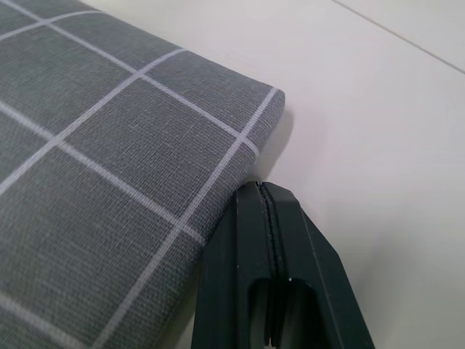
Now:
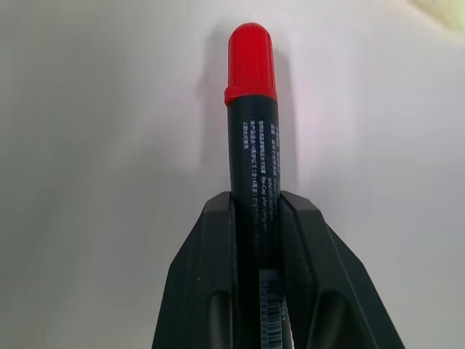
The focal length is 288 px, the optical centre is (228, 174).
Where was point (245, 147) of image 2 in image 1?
moved
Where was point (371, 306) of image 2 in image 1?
on the gripper
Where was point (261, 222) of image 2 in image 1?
moved
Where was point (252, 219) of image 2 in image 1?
moved
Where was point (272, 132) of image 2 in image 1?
moved
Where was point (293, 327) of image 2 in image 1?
on the gripper
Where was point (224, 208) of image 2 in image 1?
on the gripper
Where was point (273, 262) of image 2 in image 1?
moved
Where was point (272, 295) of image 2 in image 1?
moved
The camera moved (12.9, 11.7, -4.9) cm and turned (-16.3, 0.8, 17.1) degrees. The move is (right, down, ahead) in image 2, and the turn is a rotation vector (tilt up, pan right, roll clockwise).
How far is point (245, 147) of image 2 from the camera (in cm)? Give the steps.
In image 1: it moved, so can't triangulate
Estimated depth: about 8.6 cm
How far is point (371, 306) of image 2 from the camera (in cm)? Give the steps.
In image 1: it moves with the camera, so can't triangulate
Estimated depth: about 5.7 cm
